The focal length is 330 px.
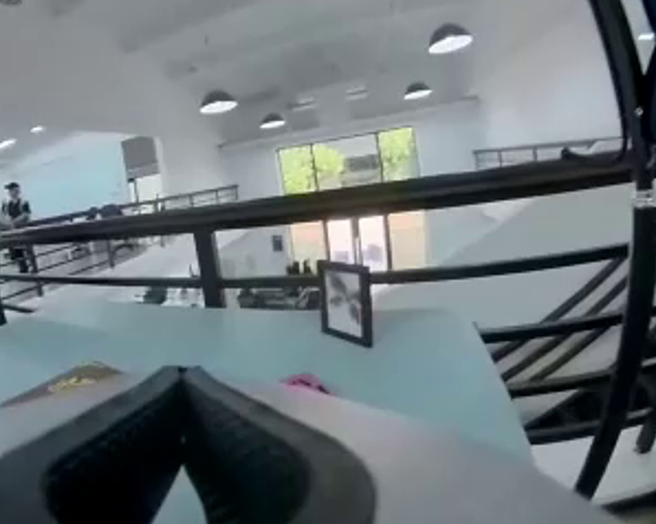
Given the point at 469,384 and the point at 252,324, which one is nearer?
the point at 469,384

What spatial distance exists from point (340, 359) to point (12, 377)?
0.64m

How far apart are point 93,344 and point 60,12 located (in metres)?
4.49

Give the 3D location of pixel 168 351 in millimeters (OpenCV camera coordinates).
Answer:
(-312, 197, 629)

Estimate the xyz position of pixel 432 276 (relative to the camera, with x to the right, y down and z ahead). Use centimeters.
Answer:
(26.4, 3.8, 90.2)

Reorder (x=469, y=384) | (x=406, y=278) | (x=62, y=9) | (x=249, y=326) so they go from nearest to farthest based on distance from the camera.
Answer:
(x=469, y=384) < (x=249, y=326) < (x=406, y=278) < (x=62, y=9)

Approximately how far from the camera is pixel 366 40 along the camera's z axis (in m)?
5.16

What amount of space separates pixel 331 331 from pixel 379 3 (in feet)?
17.31

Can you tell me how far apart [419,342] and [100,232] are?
102.5 cm

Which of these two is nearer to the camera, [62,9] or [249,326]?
[249,326]

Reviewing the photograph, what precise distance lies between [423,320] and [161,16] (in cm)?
485.2

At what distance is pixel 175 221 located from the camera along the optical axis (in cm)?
91.5

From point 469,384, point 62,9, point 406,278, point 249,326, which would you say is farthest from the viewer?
point 62,9

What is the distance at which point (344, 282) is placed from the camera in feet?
2.13

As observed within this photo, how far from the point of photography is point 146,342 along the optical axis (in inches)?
25.98

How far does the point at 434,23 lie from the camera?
489.3cm

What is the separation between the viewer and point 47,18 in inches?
89.91

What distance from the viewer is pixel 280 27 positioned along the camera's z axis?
4.36 metres

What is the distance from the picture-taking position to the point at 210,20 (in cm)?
368.2

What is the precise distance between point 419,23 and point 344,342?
5943mm

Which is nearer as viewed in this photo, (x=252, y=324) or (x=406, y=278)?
(x=252, y=324)

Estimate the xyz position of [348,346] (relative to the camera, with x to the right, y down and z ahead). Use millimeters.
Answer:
(43, 158, 657)

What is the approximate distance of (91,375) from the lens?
0.44 m
